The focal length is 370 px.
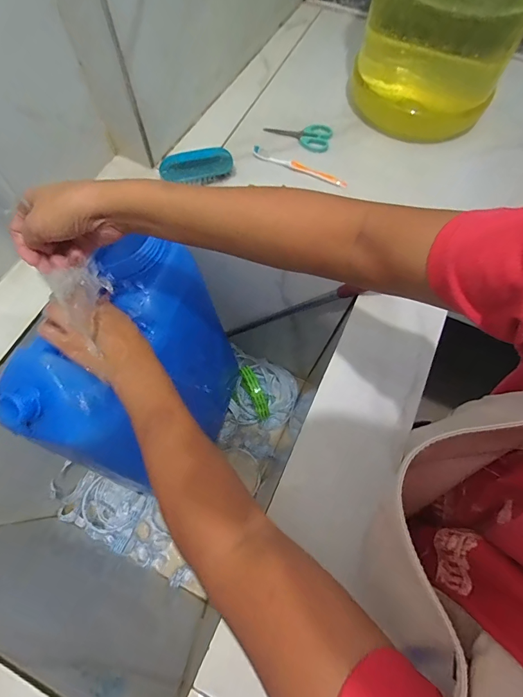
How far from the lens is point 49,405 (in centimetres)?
40.6

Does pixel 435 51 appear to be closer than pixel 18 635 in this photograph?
No

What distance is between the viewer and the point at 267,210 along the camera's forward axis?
0.312 metres

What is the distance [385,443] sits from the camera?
484 mm

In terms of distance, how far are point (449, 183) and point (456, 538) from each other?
71.3cm

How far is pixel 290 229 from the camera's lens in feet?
1.044

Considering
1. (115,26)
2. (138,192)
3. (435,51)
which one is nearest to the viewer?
(138,192)

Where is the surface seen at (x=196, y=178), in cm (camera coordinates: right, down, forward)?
(-10.9, -28.7, 62.3)

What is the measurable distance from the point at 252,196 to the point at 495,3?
1.687 ft

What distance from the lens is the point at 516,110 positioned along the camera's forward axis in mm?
766

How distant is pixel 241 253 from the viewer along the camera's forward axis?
348mm

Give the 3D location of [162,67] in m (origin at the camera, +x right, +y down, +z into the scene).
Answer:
(-0.159, -0.454, 0.597)

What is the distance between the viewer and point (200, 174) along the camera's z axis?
62.3cm

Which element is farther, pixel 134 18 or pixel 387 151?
pixel 387 151

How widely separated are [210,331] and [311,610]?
1.600 feet

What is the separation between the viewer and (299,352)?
938mm

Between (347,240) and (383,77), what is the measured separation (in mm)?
638

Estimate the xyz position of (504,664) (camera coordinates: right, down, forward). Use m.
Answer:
(0.113, 0.147, 0.172)

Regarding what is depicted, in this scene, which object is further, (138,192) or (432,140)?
(432,140)

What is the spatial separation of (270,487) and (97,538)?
36.8cm

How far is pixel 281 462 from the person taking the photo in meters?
0.854

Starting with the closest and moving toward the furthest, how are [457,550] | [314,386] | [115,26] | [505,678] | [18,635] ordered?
[505,678]
[457,550]
[18,635]
[115,26]
[314,386]

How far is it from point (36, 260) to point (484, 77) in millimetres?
872
